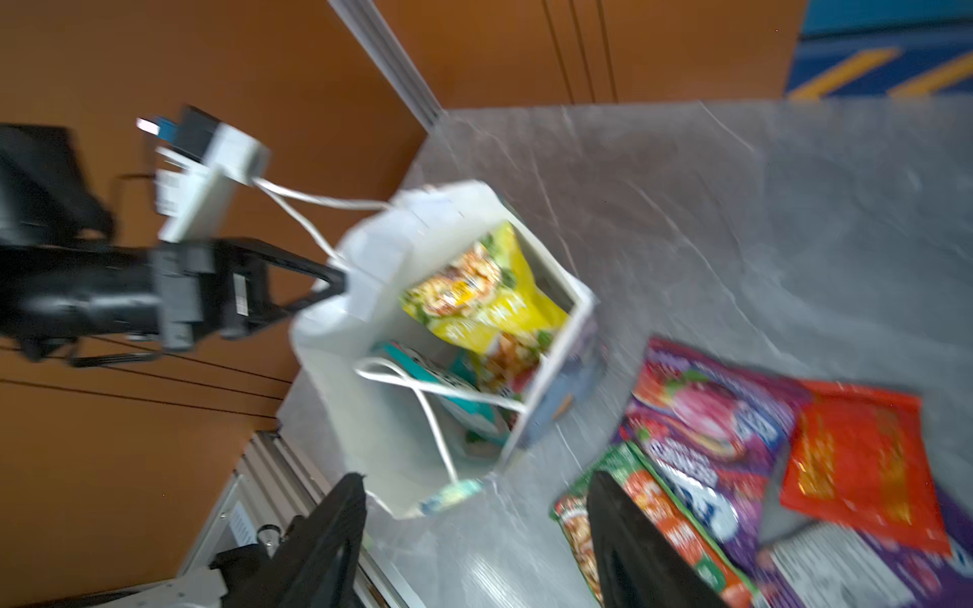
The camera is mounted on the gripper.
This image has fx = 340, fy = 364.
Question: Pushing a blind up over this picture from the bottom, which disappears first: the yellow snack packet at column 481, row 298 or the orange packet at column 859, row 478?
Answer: the orange packet

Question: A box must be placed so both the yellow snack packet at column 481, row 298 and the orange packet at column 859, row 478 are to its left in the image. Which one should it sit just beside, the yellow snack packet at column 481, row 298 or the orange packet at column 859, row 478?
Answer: the orange packet

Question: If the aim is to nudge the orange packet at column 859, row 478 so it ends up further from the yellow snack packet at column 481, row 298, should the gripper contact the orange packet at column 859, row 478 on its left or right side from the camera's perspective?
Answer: left

